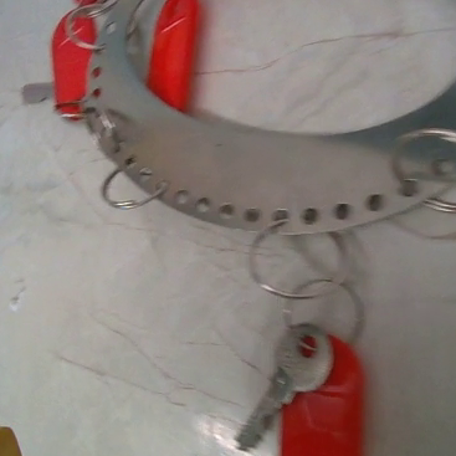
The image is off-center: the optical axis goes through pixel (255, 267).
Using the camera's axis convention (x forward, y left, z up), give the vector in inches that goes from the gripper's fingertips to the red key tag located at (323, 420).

0.8, -0.6, 0.0

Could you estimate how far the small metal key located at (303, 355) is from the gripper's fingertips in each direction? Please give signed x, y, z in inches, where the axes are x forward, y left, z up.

1.1, -0.4, 0.5

